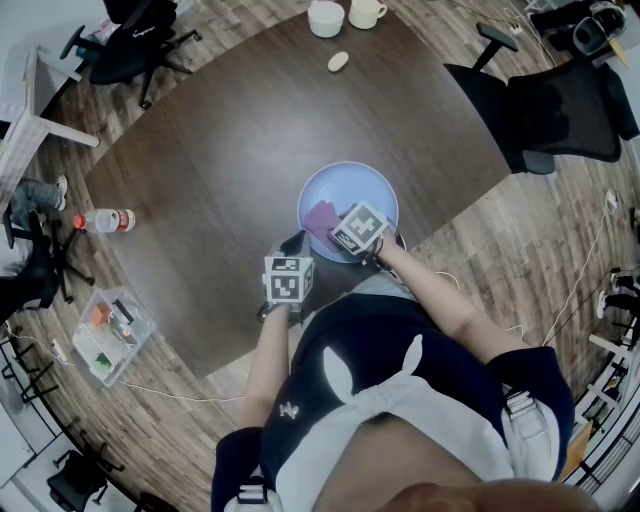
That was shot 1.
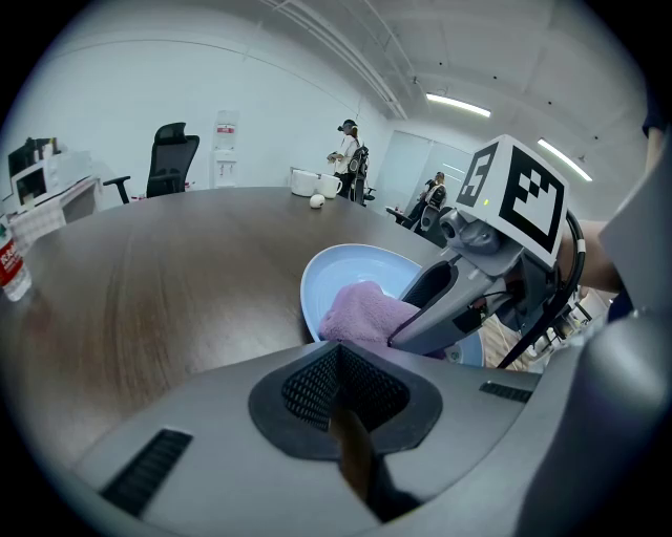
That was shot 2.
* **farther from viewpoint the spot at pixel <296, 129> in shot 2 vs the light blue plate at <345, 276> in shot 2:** spot at pixel <296, 129> in shot 2
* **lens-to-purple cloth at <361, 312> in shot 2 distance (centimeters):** 13
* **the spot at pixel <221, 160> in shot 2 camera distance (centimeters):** 163
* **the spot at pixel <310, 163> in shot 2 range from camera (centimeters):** 281
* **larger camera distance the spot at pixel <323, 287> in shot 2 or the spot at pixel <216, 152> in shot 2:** spot at pixel <216, 152> in shot 2
